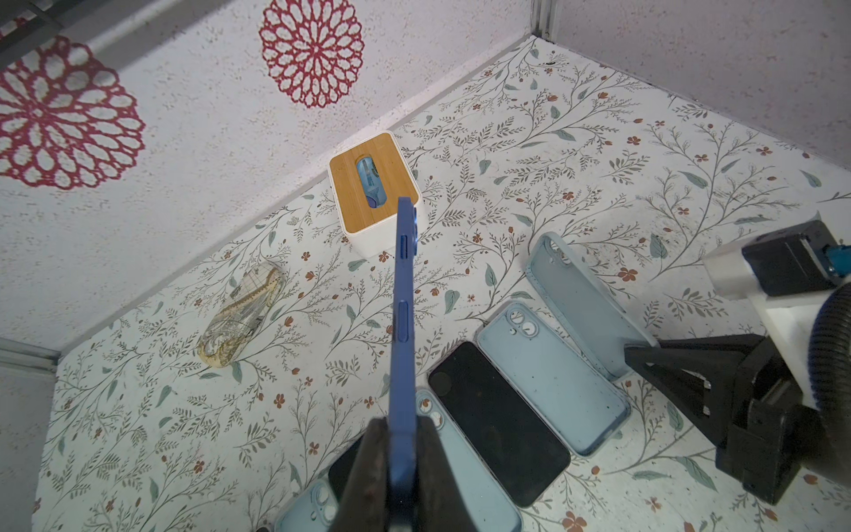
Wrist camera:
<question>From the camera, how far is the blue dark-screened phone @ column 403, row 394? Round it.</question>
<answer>8 centimetres</answer>
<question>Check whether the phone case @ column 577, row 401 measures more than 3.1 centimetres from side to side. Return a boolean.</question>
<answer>True</answer>
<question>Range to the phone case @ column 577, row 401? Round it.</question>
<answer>31 centimetres</answer>
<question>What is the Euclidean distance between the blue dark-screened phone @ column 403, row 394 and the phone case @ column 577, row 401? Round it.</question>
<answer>31 centimetres</answer>
